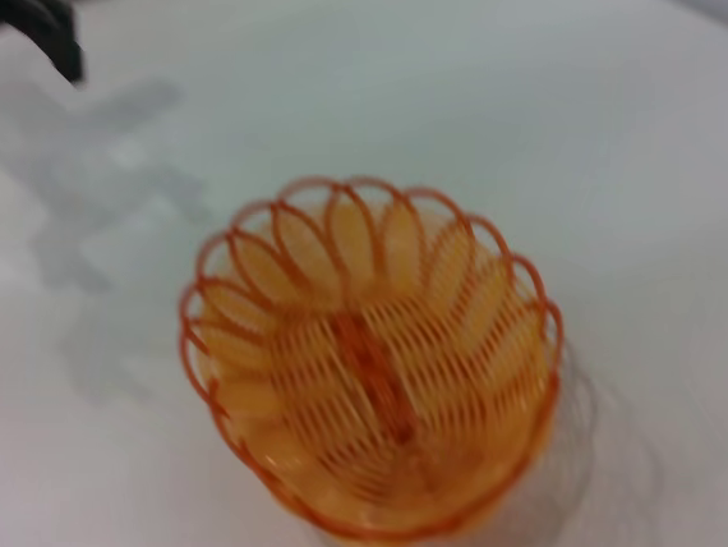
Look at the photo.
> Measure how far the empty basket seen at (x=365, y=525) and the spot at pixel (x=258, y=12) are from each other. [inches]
19.6 inches.
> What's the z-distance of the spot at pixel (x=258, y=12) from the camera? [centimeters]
65.5 centimeters.
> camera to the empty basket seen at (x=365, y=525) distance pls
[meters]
0.276 meters.
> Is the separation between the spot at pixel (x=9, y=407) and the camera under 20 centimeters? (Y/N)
N.
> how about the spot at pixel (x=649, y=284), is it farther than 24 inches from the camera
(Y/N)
N.
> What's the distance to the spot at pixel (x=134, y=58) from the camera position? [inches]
24.4 inches.
